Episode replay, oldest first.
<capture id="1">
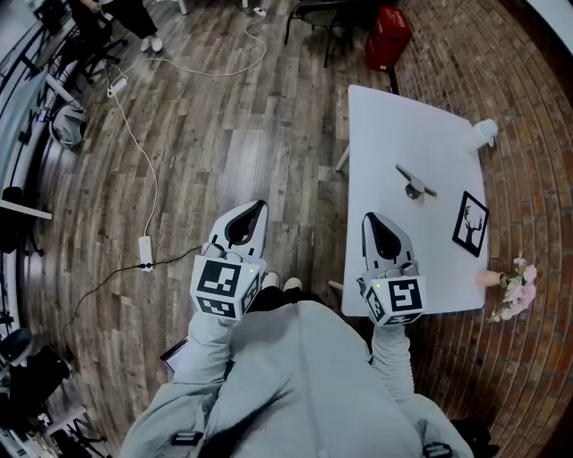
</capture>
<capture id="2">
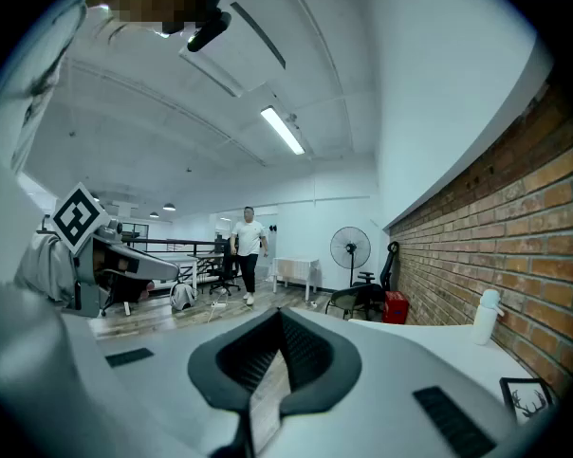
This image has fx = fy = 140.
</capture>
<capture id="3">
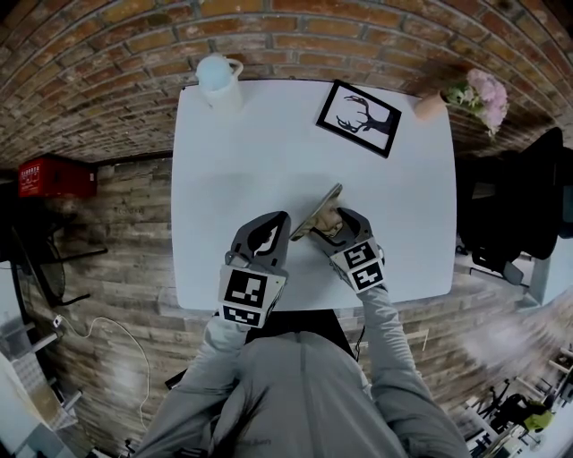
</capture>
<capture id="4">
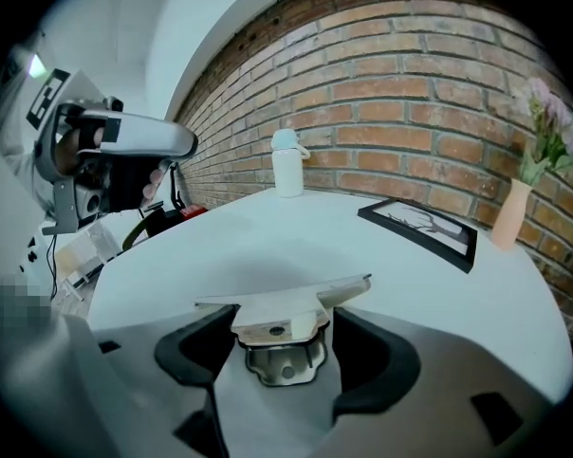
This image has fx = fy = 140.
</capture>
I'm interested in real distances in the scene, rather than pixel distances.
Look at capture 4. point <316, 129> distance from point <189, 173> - 1.41 meters
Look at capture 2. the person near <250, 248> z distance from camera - 2.35 meters
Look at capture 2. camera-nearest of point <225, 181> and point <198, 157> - point <198, 157>
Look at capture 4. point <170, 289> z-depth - 0.14 meters
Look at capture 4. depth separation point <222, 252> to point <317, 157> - 0.19 meters
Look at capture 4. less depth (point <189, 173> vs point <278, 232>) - point <278, 232>
